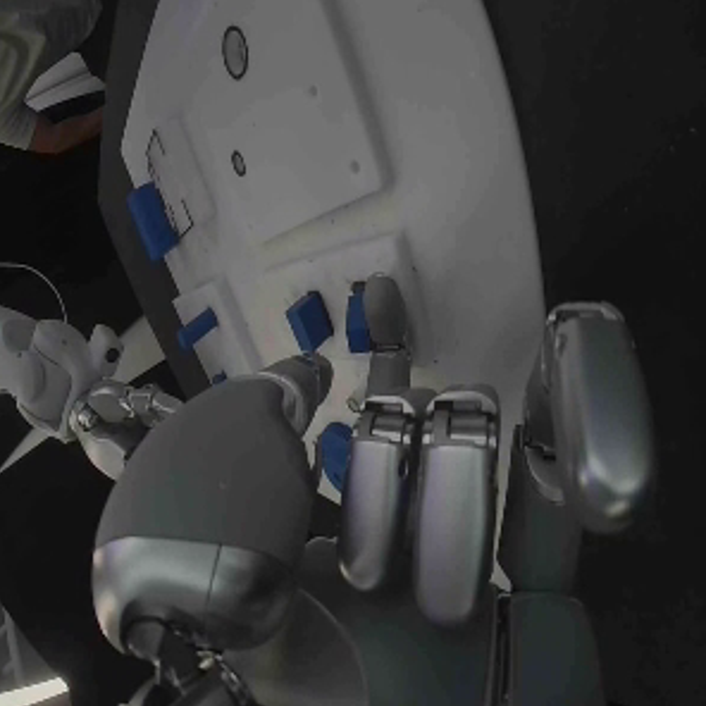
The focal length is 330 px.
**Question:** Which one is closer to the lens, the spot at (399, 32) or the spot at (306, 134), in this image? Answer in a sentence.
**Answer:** Comparing the spot at (399, 32) with the spot at (306, 134), the nearer to the camera is the spot at (399, 32).

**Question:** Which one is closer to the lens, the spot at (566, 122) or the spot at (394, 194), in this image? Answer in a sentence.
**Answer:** Comparing the spot at (566, 122) with the spot at (394, 194), the nearer to the camera is the spot at (566, 122).

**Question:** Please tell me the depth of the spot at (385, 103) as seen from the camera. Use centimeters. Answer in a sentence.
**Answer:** The camera depth at the spot at (385, 103) is 10.5 cm.

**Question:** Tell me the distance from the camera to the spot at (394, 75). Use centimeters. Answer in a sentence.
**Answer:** From where the picture was taken, the spot at (394, 75) is about 9.7 cm away.

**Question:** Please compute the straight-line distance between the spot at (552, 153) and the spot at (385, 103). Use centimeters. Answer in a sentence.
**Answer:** Measured in 3D, the distance from the spot at (552, 153) to the spot at (385, 103) is 6.0 cm.

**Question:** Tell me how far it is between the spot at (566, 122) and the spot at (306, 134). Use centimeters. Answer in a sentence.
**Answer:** The distance from the spot at (566, 122) to the spot at (306, 134) is 9.9 cm.

